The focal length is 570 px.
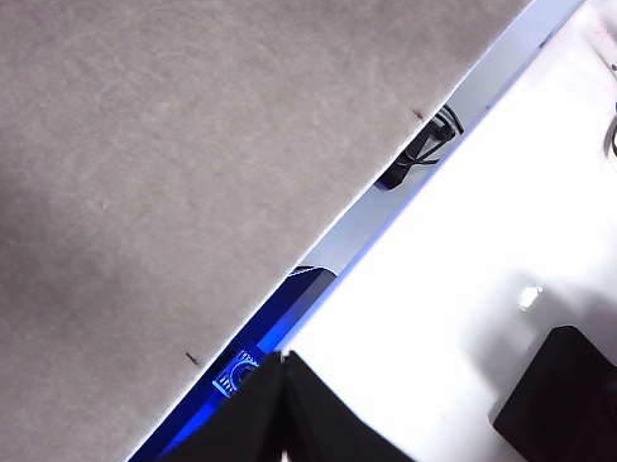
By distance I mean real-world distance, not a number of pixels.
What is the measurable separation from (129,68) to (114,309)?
0.135m

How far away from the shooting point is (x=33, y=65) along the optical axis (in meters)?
0.301

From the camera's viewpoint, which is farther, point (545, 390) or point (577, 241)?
point (577, 241)

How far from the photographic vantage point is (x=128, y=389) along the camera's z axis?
0.901 ft

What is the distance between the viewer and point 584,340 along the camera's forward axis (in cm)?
36.5

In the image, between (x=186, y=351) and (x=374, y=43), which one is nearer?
(x=186, y=351)

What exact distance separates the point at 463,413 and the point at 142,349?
19.0cm

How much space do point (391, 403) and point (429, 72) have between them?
0.731 ft

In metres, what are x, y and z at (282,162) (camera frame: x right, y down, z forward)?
(-0.015, -0.041, 0.341)

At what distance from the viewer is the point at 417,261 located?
357mm

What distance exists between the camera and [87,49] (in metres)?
0.314

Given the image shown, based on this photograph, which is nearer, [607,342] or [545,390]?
[545,390]

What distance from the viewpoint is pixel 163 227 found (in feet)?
0.997

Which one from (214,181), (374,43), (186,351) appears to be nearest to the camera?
(186,351)

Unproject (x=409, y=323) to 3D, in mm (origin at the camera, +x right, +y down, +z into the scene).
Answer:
(60, 55, 343)

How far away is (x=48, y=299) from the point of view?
272 mm

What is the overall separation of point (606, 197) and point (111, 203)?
1.140 feet

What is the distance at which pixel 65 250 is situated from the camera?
0.282 meters

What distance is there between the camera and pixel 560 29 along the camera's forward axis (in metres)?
0.468

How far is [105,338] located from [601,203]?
0.354 meters

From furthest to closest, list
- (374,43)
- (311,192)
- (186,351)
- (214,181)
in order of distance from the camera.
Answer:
(374,43) → (311,192) → (214,181) → (186,351)

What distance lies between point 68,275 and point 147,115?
0.324ft

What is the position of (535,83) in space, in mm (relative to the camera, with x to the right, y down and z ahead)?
(167, -109, 440)
